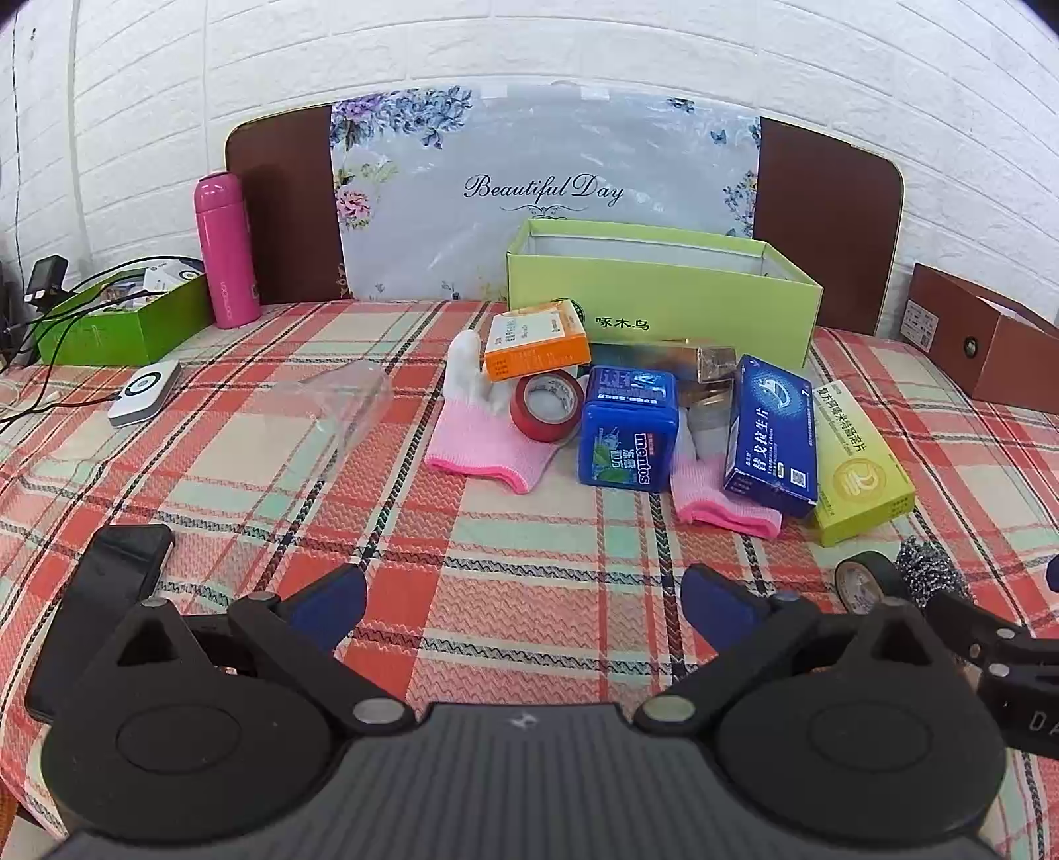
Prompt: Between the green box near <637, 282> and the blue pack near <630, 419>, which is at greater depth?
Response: the green box

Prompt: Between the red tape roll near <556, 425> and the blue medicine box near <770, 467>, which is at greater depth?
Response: the red tape roll

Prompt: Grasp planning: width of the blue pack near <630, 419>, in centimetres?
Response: approximately 5.2 centimetres

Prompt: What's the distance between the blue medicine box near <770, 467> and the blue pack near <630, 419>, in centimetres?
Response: approximately 8.4 centimetres

